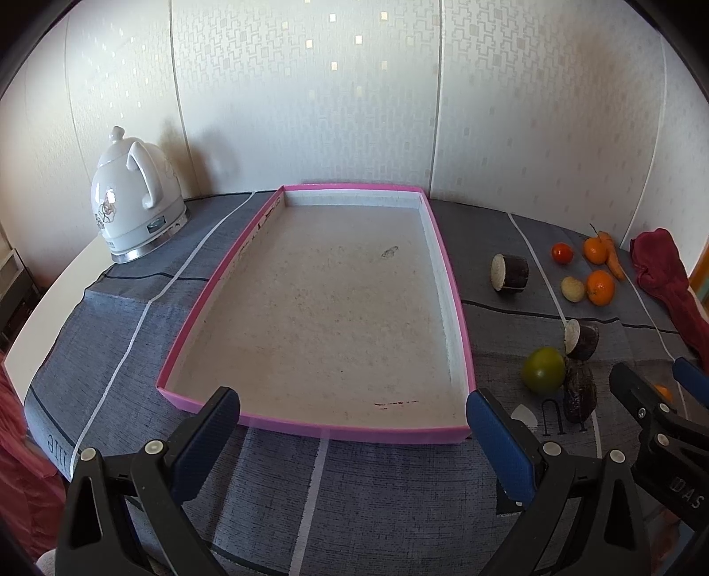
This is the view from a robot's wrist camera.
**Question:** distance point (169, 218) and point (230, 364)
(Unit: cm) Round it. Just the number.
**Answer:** 28

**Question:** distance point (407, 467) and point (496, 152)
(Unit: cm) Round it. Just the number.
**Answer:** 38

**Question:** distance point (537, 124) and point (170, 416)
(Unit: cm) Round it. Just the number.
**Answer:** 50

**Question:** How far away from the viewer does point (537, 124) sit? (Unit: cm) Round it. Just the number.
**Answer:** 23

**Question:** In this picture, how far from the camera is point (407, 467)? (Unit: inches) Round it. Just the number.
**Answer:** 5

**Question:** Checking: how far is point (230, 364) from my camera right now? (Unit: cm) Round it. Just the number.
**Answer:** 18

